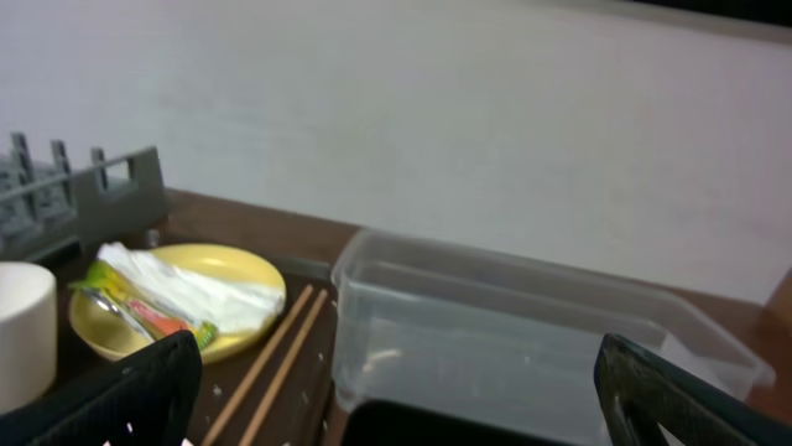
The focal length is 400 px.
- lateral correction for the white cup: left
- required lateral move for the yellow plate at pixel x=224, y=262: left
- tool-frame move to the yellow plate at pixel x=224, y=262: left 197 mm / down 166 mm / forward 331 mm
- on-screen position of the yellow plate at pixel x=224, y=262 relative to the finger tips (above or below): above
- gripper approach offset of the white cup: 136 mm
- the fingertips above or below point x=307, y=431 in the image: above
